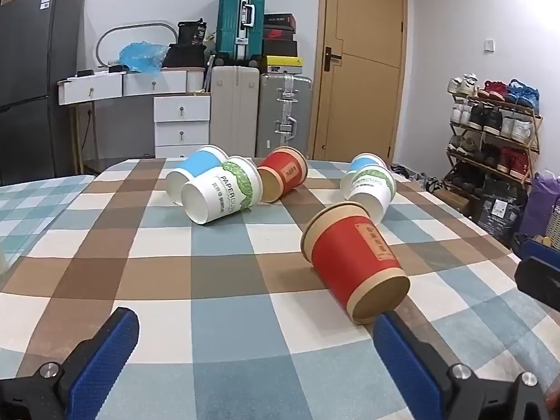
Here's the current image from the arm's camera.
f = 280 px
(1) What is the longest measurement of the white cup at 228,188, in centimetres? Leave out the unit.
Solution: 10.5
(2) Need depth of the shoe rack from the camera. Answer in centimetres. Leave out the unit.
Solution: 164.6
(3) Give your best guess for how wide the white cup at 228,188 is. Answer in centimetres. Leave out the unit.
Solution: 5.9
